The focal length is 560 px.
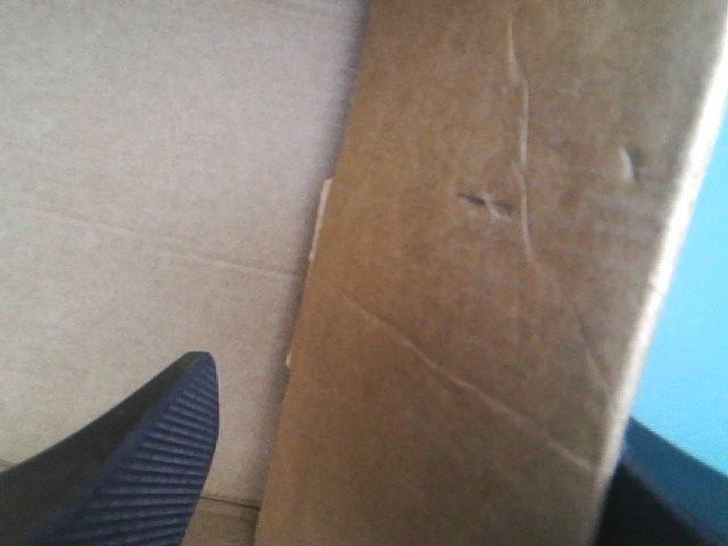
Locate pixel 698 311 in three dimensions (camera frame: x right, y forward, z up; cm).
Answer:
(12.2, 20.6, -2.3)

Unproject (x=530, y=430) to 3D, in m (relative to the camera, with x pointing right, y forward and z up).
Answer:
(0.026, 0.089, -0.029)

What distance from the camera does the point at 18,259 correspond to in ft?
0.620

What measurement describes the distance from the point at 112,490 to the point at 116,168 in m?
0.136

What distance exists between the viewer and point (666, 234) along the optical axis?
3.04 inches

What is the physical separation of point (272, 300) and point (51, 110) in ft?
0.312

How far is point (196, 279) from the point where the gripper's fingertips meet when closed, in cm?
9.4

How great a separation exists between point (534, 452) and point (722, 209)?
0.524 feet

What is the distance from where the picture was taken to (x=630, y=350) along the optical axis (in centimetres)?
7.8

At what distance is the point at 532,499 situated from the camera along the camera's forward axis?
0.285 ft

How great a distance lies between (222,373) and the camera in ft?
0.646

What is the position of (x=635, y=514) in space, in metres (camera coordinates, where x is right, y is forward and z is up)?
(0.036, 0.075, -0.036)

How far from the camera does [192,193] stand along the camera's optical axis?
19.0cm

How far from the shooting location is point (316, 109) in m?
0.193

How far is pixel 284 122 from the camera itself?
0.628 ft

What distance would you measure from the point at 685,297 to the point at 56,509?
20.7 centimetres

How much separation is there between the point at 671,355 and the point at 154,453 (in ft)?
0.616

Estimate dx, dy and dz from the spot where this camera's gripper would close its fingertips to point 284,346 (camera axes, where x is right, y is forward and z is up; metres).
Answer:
(-0.029, 0.075, -0.003)

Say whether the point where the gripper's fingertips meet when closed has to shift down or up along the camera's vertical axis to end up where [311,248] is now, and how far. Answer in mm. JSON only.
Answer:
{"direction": "up", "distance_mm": 31}

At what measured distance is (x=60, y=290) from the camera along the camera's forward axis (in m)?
0.190

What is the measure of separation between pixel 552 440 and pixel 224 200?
138 millimetres

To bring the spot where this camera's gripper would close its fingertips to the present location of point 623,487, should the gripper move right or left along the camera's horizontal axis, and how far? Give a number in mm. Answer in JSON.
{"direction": "right", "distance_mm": 35}
